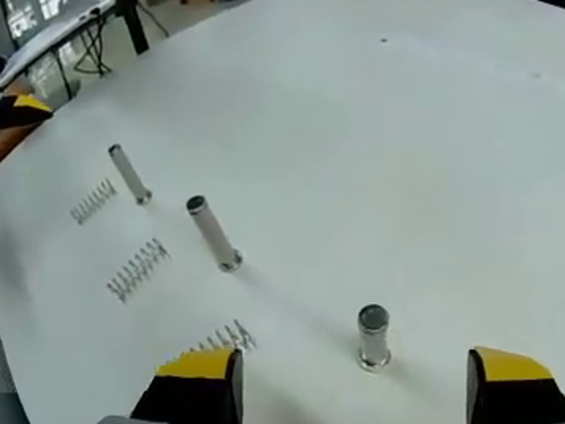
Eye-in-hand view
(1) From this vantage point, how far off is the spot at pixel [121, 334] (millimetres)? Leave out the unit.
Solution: 199
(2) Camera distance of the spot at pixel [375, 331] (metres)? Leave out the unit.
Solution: 0.115
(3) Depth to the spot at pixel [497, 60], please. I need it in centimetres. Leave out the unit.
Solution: 34.4
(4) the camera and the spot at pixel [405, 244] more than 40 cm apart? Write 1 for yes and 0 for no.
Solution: 0
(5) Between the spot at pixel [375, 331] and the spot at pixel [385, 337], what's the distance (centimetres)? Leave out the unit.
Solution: 1.6
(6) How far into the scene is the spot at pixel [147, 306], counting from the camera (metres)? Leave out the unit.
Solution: 0.210
